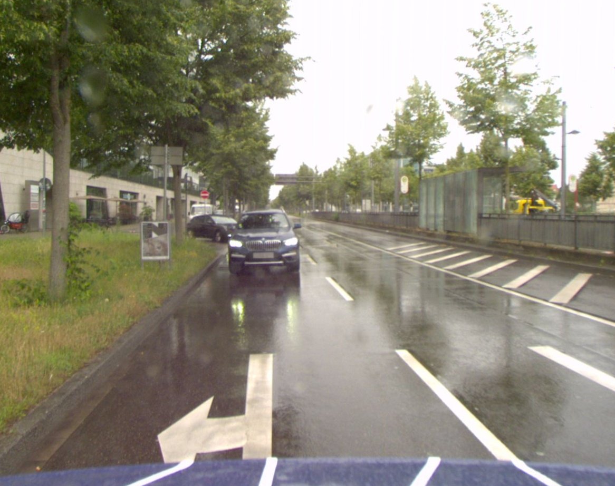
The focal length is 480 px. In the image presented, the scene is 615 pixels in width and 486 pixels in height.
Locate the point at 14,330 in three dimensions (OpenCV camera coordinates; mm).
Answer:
(-3482, 1028, 5484)

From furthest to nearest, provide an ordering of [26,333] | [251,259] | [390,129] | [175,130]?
[390,129] → [175,130] → [251,259] → [26,333]

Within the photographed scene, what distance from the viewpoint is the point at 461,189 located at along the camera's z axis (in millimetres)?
20858

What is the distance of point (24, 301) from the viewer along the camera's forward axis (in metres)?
7.35

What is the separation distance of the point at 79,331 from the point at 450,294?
22.2 feet

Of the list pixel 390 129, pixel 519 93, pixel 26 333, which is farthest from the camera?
pixel 390 129

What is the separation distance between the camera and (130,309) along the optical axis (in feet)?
22.9

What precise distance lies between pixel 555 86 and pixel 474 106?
2535 mm

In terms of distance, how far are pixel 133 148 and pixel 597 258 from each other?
47.5ft

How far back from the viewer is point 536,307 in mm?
8193

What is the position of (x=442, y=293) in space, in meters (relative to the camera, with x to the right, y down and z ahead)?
(2.62, 0.97, 9.79)

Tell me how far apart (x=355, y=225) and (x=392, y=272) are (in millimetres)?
28475

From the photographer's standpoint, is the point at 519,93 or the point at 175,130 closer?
the point at 519,93

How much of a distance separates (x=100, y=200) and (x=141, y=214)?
53.6ft

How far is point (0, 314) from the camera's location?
247 inches

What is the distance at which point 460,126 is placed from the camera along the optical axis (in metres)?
17.2

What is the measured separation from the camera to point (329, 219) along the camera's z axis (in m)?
63.3

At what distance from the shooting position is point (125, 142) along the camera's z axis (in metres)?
15.9

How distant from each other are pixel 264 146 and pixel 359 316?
2906 cm

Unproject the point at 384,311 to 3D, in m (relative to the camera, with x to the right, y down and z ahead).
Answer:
(1.24, 1.12, 8.15)

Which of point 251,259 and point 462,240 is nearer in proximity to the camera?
point 251,259

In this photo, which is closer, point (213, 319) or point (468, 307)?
point (213, 319)

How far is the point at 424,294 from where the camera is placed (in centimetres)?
964
